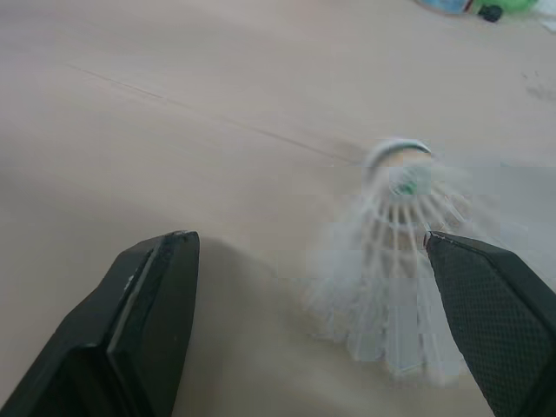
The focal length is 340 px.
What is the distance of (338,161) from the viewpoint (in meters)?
0.145

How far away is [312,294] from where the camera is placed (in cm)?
10.1

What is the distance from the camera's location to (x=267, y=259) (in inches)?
4.29

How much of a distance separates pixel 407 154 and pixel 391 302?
0.073 metres

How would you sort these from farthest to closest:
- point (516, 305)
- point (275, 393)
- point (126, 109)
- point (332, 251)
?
point (126, 109) > point (332, 251) > point (275, 393) > point (516, 305)

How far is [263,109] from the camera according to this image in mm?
165

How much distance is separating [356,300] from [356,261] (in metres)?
0.013

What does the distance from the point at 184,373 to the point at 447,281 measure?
2.75 inches

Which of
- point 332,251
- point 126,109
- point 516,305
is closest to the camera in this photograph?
point 516,305

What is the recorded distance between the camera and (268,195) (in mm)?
126

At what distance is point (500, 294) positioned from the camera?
0.067m

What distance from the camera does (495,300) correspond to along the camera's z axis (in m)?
0.069

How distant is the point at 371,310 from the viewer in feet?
0.324

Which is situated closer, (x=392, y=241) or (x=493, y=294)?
(x=493, y=294)

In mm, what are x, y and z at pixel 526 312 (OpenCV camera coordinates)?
(45, 18, 61)

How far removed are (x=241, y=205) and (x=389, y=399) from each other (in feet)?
0.241

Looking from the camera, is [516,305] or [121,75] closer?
[516,305]

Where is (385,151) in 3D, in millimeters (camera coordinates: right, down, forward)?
(47, -26, 149)

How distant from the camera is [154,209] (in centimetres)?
11.4

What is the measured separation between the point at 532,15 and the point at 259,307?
0.453m

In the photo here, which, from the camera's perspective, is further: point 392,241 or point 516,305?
point 392,241

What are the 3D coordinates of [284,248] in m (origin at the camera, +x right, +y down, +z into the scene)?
(0.003, 0.013, 0.113)
